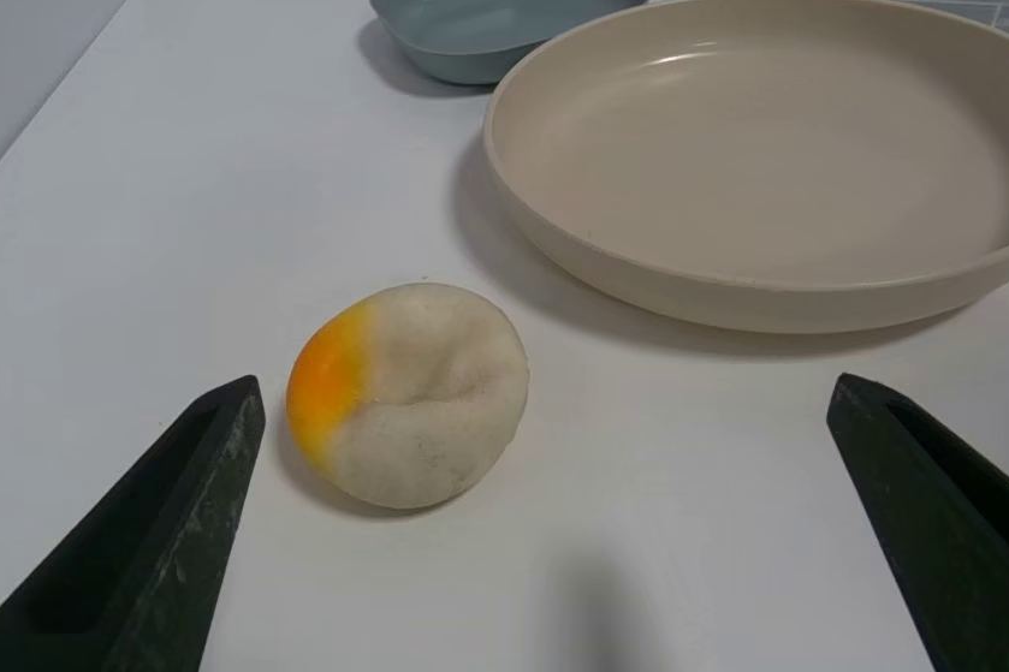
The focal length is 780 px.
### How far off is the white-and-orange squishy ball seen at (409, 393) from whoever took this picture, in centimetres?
21.7 cm

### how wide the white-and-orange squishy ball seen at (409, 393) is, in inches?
2.4 in

